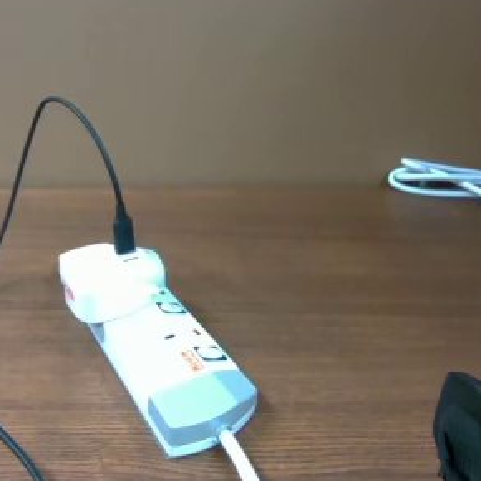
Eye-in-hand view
To grasp the white adapter at [191, 390], the gripper must open about 6.3cm.
